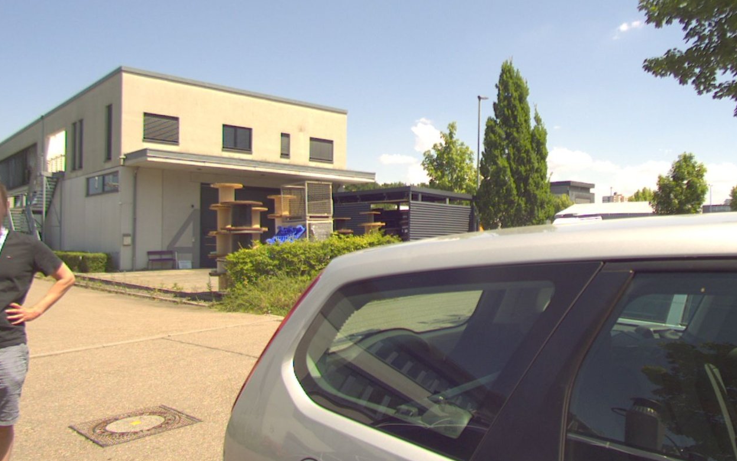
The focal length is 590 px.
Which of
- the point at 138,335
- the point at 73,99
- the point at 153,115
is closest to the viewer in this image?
the point at 138,335

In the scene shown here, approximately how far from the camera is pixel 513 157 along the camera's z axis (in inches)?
1025

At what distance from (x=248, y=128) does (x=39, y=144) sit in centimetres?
1780

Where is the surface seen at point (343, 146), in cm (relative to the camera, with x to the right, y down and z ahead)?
(-145, -486, 3561)

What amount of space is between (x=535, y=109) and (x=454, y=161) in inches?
314

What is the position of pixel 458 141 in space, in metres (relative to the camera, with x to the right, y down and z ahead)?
(5.46, -5.20, 35.06)

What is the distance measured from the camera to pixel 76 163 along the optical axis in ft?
112

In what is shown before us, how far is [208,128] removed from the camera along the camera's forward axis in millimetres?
30596

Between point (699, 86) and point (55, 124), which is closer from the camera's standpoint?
point (699, 86)

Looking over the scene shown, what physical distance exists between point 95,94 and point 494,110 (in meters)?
20.1

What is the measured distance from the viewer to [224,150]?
102 ft

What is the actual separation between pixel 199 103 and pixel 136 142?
370 centimetres

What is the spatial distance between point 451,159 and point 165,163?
15.3 m

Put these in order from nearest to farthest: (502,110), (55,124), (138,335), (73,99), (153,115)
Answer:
(138,335), (502,110), (153,115), (73,99), (55,124)

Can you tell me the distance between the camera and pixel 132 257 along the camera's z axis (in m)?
28.3

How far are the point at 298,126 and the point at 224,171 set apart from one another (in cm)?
658

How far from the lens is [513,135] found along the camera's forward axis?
26.3m

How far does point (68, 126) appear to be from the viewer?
35579 millimetres

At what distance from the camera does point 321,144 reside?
3485cm

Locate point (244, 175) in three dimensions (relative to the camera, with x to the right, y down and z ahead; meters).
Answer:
(-6.17, -2.66, 30.51)

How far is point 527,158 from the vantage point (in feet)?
84.6

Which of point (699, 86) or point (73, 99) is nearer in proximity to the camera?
point (699, 86)

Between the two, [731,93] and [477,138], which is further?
[477,138]
